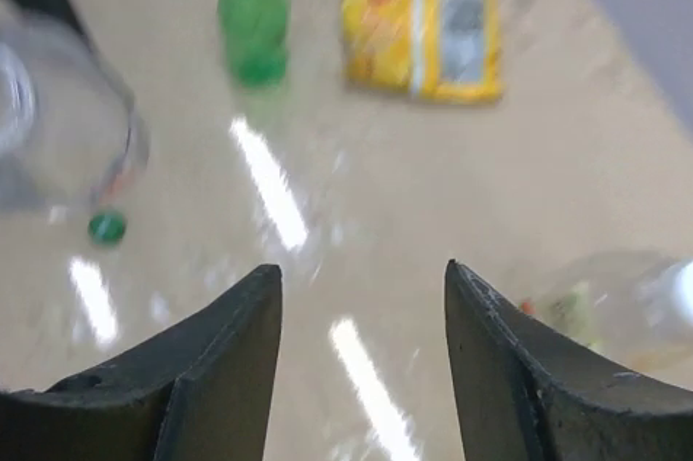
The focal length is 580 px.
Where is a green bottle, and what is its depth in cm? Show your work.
Position in the image: (254, 7)
Edges: (219, 14), (287, 14)
Apparent size = 287 - 219 = 68 px
Physical size: about 5.7 cm
Distance from the camera = focal length * physical size / apparent size = 580 * 5.7 / 68 = 48.6 cm
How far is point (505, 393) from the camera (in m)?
0.084
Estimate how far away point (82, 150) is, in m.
0.195
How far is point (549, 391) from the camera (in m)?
0.069
